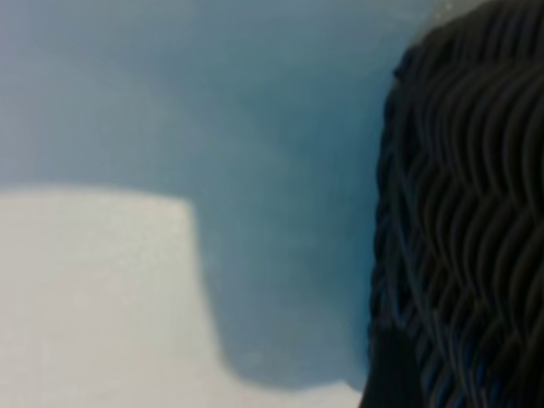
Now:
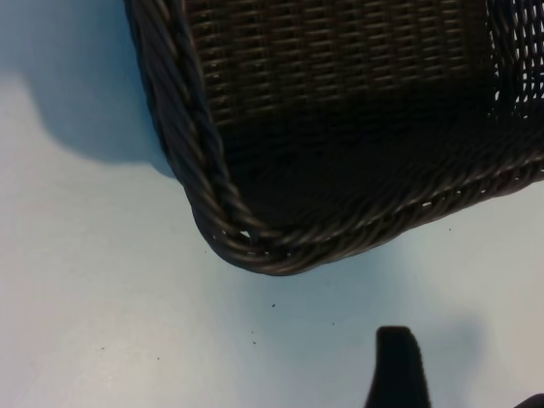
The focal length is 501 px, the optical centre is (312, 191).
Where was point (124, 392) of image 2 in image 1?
out of view
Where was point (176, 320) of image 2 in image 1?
out of view
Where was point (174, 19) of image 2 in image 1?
moved
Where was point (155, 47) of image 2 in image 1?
moved
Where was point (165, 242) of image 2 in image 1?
out of view
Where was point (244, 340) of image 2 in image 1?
out of view
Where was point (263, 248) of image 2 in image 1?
moved
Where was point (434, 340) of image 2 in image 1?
out of view
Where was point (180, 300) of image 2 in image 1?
out of view
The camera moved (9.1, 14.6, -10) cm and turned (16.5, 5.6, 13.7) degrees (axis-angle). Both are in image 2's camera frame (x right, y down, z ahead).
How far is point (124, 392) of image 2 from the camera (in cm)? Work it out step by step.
Match in image 1: out of view, so can't triangulate
Depth by eye ≈ 15.3 cm
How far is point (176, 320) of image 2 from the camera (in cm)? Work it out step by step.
Match in image 1: out of view, so can't triangulate
Depth by eye ≈ 16.1 cm
